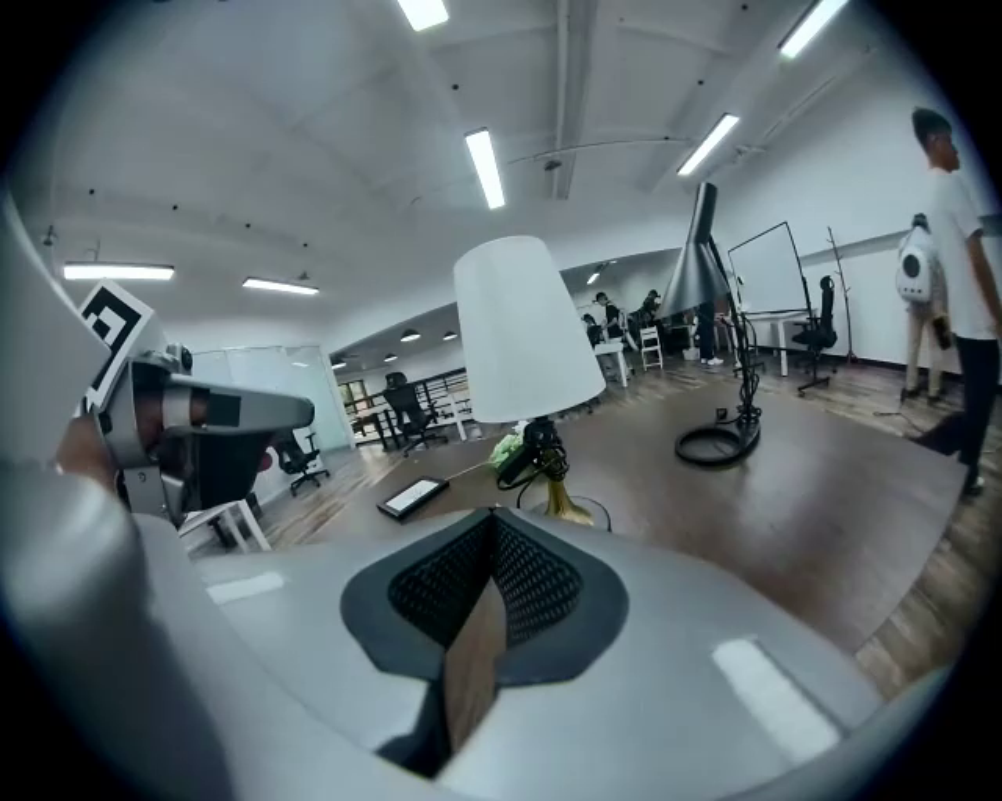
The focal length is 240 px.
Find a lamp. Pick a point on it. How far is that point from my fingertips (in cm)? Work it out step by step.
Where the fingertips would meet: at (484, 506), depth ~ 10.7 cm
Lamp: at (525, 329), depth ~ 19.3 cm
Forward = object depth - fingertip depth = 19.3 - 10.7 = 8.6 cm
Right of the fingertips ~ 2.8 cm
Down from the fingertips ~ -10.8 cm
Total distance = sqrt(forward**2 + right**2 + down**2) = sqrt(8.6**2 + 2.8**2 + (-10.8)**2) = 14.1 cm
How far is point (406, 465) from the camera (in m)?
0.737
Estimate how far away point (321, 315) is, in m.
3.863
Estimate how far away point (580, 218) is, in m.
3.223
